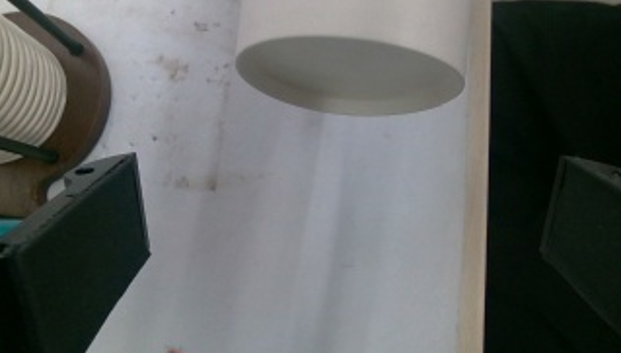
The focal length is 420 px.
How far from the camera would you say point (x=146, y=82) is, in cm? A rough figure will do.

25

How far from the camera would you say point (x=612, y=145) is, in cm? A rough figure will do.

35

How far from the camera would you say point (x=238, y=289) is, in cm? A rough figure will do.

23

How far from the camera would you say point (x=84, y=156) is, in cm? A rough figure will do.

24

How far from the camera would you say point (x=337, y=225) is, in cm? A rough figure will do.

23

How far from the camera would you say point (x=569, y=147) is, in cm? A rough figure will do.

36

